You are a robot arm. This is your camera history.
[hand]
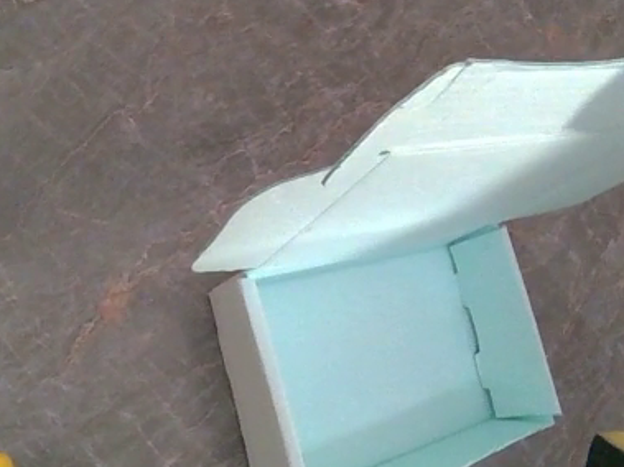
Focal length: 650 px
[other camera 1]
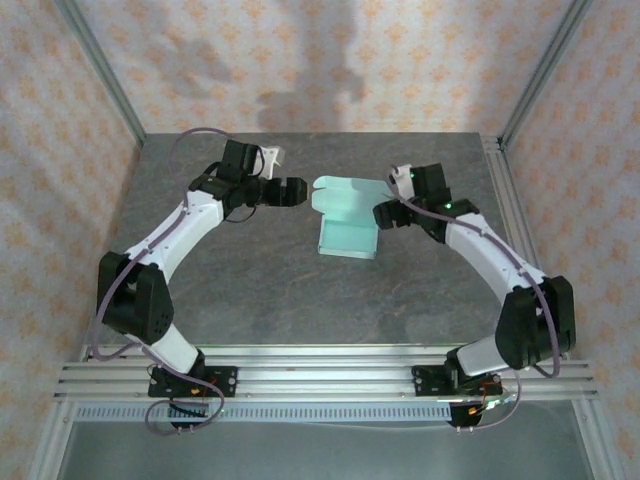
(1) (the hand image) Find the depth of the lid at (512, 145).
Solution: Approximately 20.5 cm.
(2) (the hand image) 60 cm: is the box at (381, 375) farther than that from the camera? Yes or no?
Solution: No.
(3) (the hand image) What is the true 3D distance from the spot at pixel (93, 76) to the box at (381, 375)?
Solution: Approximately 20.0 cm.
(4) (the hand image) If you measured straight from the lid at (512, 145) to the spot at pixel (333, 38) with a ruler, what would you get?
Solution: Approximately 18.8 cm.
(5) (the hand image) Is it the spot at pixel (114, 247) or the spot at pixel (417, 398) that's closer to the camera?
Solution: The spot at pixel (114, 247).
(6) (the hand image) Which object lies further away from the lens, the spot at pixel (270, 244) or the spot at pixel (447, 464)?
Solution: The spot at pixel (447, 464).
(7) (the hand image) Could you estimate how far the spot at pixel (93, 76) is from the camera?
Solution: Approximately 29.1 cm.
